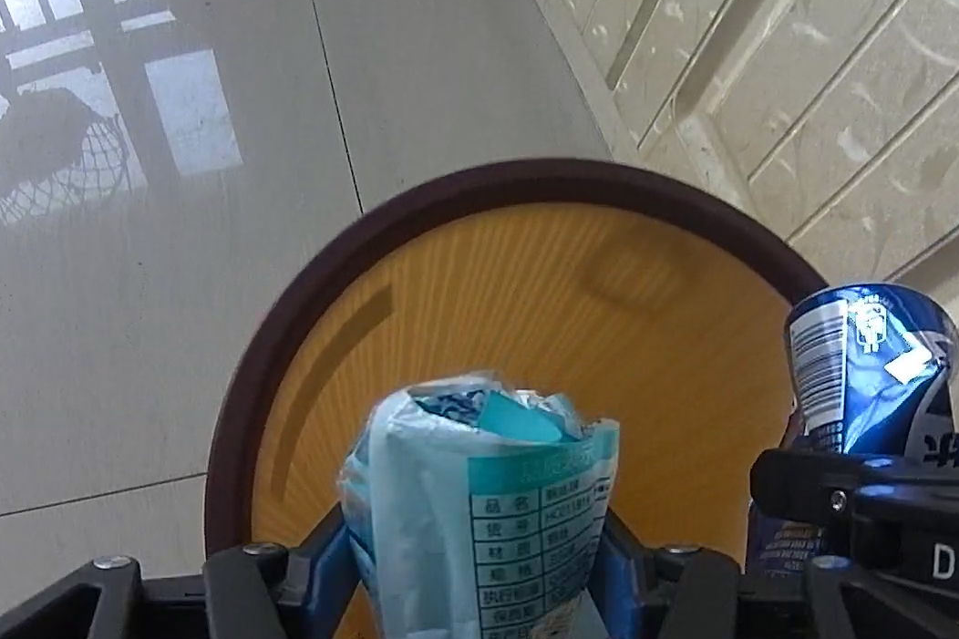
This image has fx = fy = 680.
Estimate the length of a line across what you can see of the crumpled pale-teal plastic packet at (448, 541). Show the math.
Actual size ≈ 4.7 cm
Edge pixels: (344, 515), (588, 576)
Apparent size = √((588 - 344)² + (576 - 515)²) = 252 px
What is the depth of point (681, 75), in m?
0.413
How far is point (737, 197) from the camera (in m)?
0.389
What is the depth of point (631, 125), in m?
0.492
